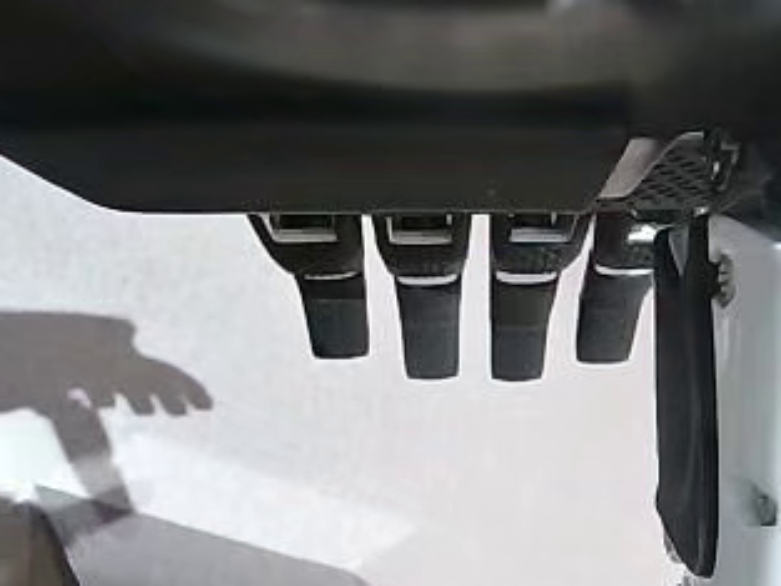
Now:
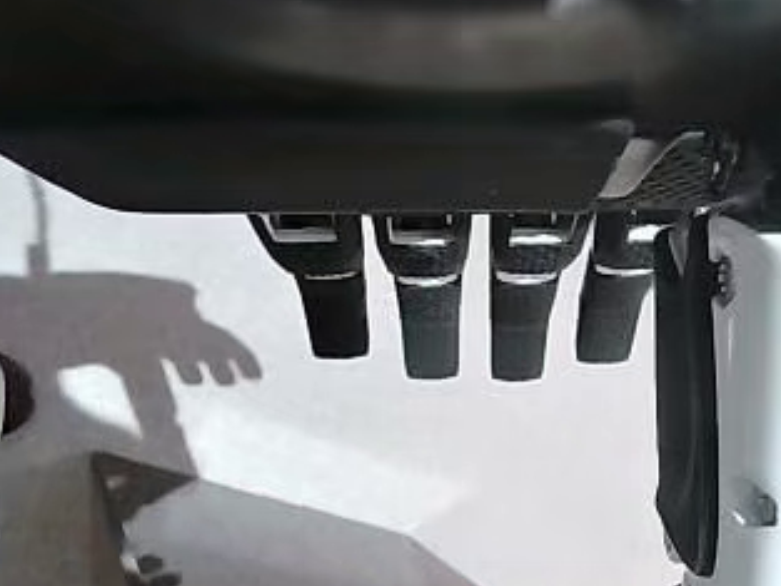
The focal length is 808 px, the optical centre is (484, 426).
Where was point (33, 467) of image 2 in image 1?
out of view
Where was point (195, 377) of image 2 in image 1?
[147, 408]
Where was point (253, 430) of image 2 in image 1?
[198, 466]
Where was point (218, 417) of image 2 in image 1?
[162, 454]
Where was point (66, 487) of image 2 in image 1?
[1, 521]
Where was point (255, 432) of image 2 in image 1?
[200, 468]
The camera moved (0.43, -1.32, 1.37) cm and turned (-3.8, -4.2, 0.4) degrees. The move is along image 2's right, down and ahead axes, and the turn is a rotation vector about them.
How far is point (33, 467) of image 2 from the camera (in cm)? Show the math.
Match in image 1: out of view, so can't triangulate
Depth ≈ 57.7 cm
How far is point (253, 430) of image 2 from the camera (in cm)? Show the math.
Match in image 1: (198, 466)
Lens distortion: small
Without the rotation = (198, 466) rotated by (3.8, 4.2, -0.4) degrees = (263, 414)
Shift in y = 414 − 430 = -16 px
Pixels from centre = 414 − 426 = -12 px
Depth = (focal length × move down − pixels from centre × move ahead) / shift = (808 × (-1.32) − (-12) × 1.37) / (-16) = (-1066.56 − (-16.44)) / (-16) = -1050.12 / (-16) = 65.6 cm
